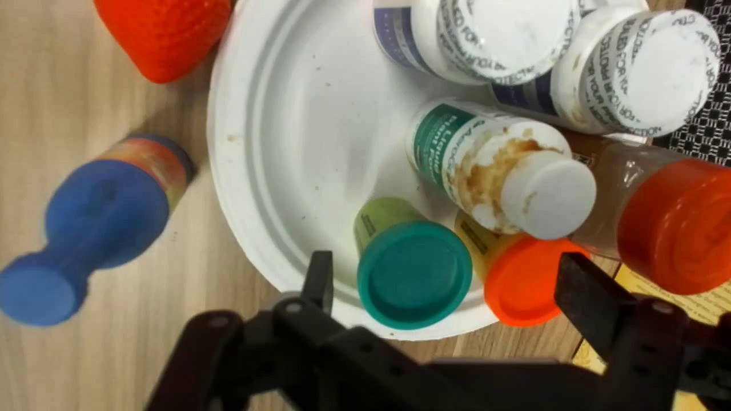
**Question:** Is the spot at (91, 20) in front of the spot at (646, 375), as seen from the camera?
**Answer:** no

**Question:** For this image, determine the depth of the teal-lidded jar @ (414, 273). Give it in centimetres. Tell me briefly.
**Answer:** Somewhere near 18.2 centimeters.

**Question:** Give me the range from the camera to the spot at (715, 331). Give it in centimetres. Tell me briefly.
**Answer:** 11.1 centimeters, roughly.

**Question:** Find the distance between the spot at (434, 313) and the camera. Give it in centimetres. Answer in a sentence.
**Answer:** The spot at (434, 313) sits about 18.9 centimeters away.

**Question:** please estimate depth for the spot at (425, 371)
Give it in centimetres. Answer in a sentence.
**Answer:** It's roughly 8.4 centimeters from the lens.

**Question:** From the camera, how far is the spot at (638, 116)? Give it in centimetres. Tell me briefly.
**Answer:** 13.7 centimeters.

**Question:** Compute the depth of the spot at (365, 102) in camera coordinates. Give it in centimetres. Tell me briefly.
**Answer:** About 20.0 centimeters.

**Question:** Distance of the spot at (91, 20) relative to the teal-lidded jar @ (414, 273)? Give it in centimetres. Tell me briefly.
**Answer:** Looks like 16.8 centimeters.

